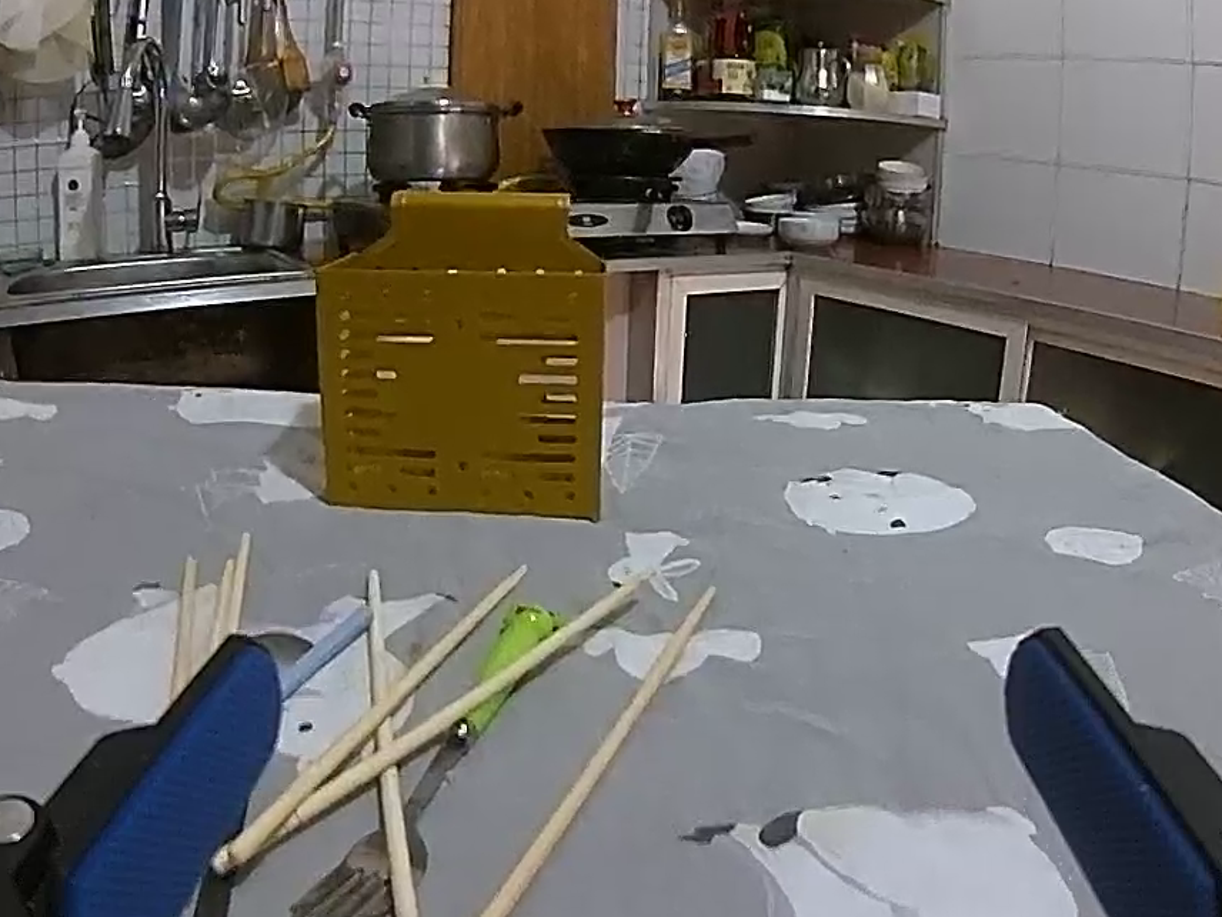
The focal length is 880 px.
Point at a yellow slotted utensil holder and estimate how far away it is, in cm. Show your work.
Location: (461, 366)
Opposite edges: (317, 341), (606, 352)
Size in pixels = sqrt((606 - 317)^2 + (352 - 341)^2) = 289 px
Physical size: about 15.3 cm
Distance from the camera = focal length * physical size / size in pixels = 880 * 15.3 / 289 = 46.6 cm
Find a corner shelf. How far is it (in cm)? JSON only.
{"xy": [794, 42], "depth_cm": 215.0}
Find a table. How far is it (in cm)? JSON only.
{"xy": [922, 584], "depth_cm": 39.6}
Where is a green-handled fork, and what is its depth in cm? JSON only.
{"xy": [437, 770], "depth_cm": 25.8}
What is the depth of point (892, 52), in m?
2.07
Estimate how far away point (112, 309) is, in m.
1.03
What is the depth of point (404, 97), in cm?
146.7
